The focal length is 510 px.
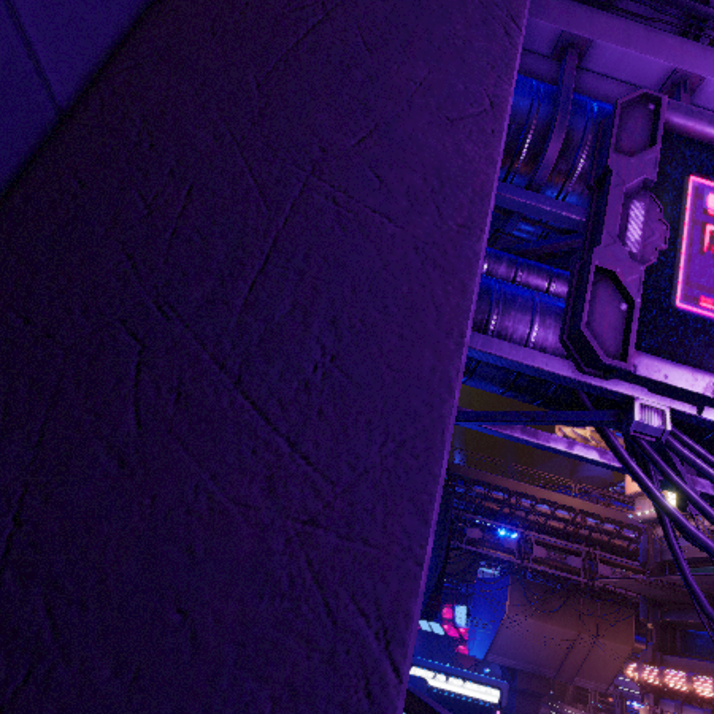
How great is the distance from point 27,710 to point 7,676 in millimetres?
151

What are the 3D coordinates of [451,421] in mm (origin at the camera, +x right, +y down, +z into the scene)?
(508, 346, 2703)

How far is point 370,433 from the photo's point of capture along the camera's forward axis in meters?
2.61

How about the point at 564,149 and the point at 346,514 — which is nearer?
the point at 346,514

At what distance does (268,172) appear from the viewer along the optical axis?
10.6 ft

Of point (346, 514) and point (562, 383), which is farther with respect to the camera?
point (562, 383)

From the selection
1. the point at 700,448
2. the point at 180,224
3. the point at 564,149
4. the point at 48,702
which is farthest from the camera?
the point at 564,149

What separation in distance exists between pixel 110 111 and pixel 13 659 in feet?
9.87

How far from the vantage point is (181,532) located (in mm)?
2292

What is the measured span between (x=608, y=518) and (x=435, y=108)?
129 ft

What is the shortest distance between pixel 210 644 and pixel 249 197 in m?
2.40

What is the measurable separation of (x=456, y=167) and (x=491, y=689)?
21.2 m

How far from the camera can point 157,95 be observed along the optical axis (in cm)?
337

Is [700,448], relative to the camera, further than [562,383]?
Yes

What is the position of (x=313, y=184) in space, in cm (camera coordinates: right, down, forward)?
(-27, -109, 324)

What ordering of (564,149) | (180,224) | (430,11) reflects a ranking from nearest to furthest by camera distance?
(180,224) → (430,11) → (564,149)

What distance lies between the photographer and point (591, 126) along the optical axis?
20.2 feet

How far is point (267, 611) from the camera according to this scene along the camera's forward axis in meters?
2.21

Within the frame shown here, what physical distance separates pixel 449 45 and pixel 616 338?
2861 millimetres

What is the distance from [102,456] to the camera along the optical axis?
7.81 ft

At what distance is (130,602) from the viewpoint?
7.07ft

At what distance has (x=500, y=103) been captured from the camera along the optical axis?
3832 millimetres

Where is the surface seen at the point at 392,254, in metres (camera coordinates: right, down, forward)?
(0.22, -0.62, 3.10)
